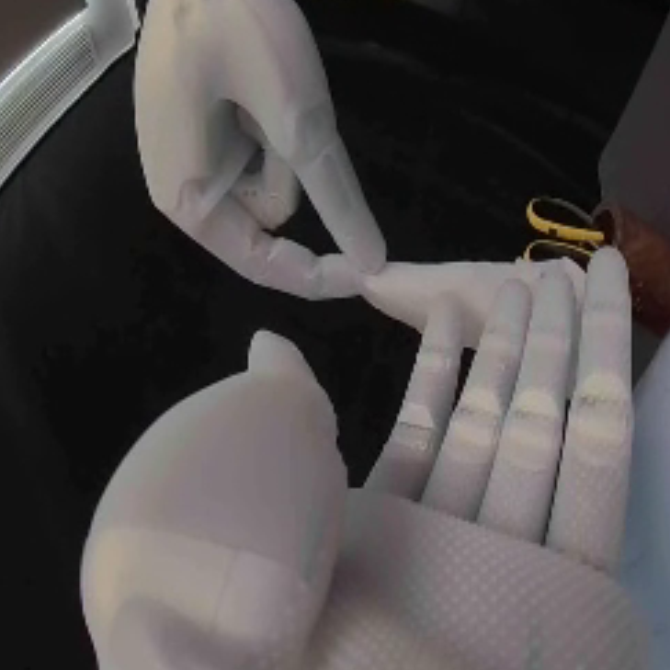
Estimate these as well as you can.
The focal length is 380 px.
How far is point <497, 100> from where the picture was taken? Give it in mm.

951 millimeters

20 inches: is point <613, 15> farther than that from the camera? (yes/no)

yes

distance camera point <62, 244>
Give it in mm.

786 millimeters

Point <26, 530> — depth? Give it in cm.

52.9 centimeters

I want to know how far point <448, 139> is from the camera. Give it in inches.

36.4 inches

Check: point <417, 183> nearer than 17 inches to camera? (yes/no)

no

